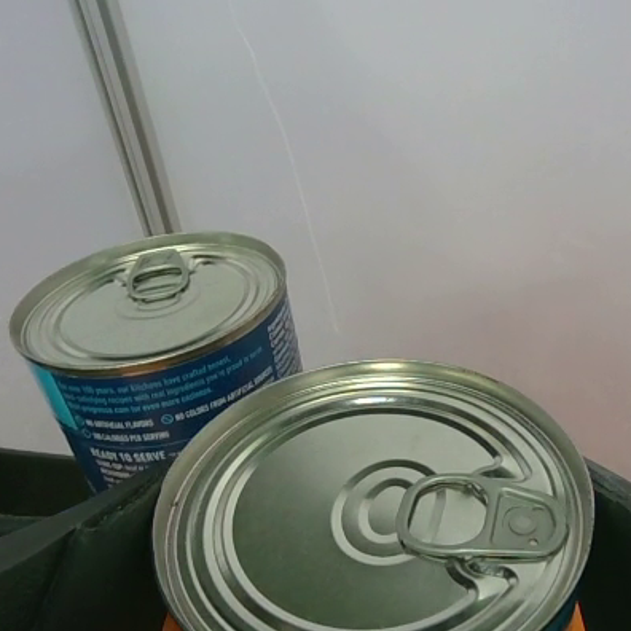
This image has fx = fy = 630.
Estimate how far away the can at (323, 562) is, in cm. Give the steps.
True span ~ 7.3 cm
Endpoints: (155, 562), (585, 562)
Apparent span = 585 - 155 = 430 px
Distance from the camera = focal length * true span / apparent span = 630 * 7.3 / 430 = 10.7 cm
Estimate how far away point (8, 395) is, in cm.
61.1
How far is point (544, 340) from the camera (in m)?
0.435
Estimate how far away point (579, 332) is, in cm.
41.3
